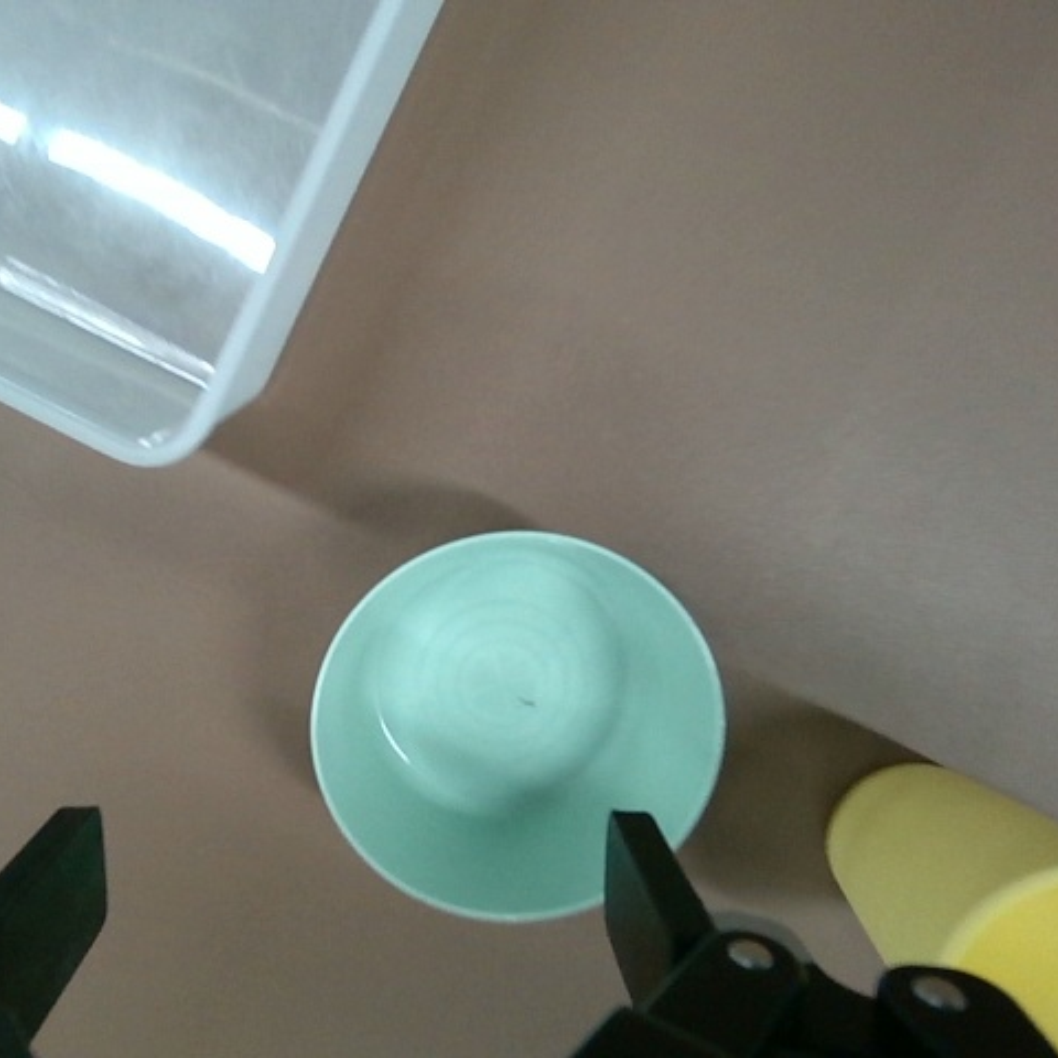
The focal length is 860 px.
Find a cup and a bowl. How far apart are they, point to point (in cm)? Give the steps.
Cup: pixel (986, 884), depth ≈ 22.6 cm
Bowl: pixel (516, 715), depth ≈ 29.0 cm
Gap across the image ≈ 12.2 cm
Depth gap = 29.0 - 22.6 = 6.4 cm
Distance = √(gap across the image² + depth gap²) = √(12.2² + 6.4²) = 13.8 cm
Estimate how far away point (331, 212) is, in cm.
23.1
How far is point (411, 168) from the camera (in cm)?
26.4
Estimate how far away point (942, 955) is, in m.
0.225
